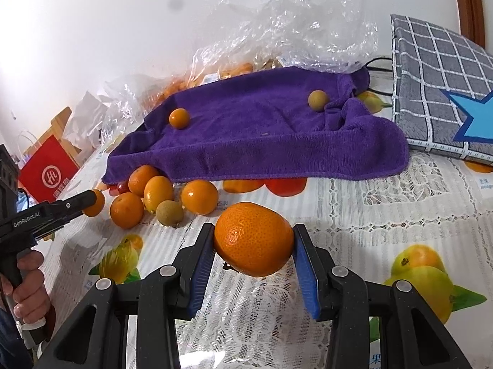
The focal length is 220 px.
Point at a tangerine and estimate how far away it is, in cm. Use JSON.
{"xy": [253, 238], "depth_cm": 9.9}
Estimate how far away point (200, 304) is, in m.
0.073
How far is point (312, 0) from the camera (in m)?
0.258
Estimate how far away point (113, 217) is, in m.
0.195
